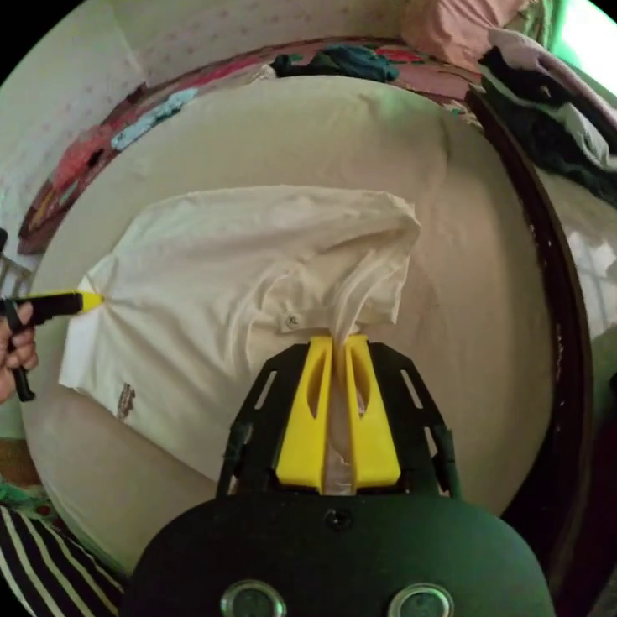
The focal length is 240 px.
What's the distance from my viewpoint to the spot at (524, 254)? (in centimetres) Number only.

18.2

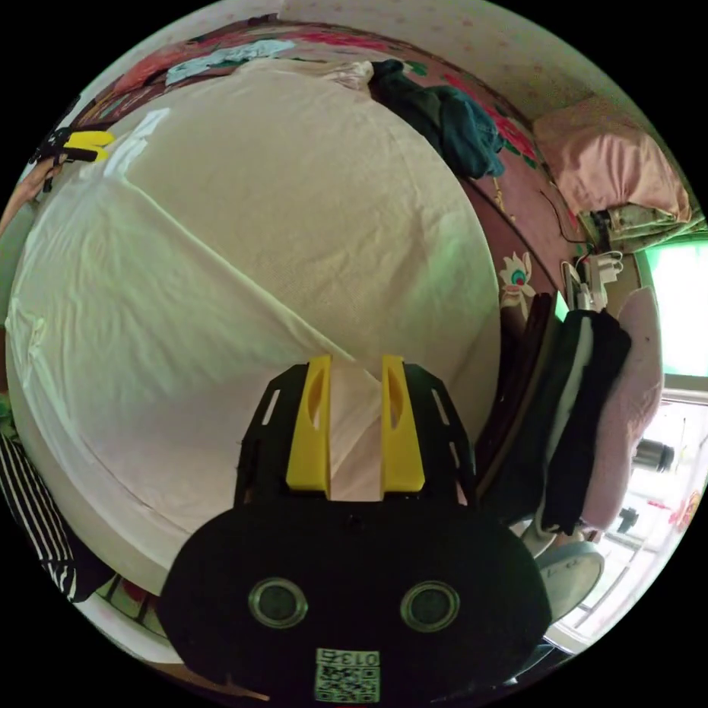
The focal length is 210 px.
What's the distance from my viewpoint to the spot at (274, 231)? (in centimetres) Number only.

16.7

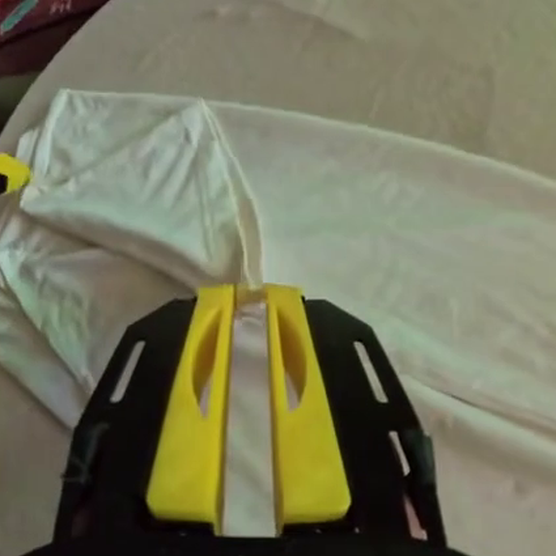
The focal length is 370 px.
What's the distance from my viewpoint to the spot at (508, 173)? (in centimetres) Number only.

19.8

